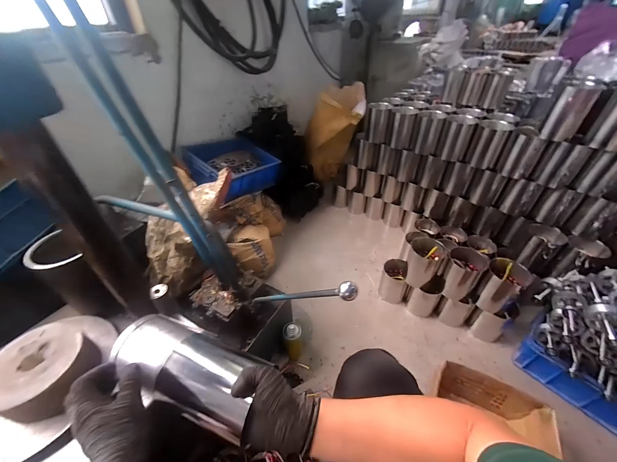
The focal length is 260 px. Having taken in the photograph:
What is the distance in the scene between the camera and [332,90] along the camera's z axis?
175.2 cm

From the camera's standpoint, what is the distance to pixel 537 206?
106.5 cm

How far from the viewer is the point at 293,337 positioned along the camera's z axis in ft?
2.868

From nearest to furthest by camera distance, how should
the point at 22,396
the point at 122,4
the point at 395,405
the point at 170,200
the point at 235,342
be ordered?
1. the point at 395,405
2. the point at 22,396
3. the point at 170,200
4. the point at 235,342
5. the point at 122,4

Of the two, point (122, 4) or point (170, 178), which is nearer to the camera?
point (170, 178)

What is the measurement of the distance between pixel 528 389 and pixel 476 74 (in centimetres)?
125.6

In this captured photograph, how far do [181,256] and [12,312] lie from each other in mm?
399

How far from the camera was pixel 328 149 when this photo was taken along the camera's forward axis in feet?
6.180

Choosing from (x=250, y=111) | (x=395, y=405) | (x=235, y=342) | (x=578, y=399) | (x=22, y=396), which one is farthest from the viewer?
(x=250, y=111)

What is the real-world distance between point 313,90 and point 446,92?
94.6cm

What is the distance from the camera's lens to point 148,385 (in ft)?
1.325

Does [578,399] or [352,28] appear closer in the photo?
[578,399]

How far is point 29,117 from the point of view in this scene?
353 mm

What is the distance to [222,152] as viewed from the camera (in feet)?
3.964

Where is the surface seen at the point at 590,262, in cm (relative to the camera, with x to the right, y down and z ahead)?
(108.1, 12.3, 99.5)

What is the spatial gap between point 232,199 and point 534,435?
4.134 feet

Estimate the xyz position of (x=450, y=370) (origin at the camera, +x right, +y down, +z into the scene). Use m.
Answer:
(0.456, 0.446, 0.830)

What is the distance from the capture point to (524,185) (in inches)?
41.49

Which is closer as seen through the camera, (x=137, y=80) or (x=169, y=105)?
(x=137, y=80)

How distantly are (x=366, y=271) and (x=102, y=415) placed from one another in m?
1.088

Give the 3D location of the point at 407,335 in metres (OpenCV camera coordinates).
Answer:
(0.384, 0.407, 1.009)

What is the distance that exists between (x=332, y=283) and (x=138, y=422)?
92.6 centimetres

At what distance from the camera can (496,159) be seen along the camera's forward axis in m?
1.049
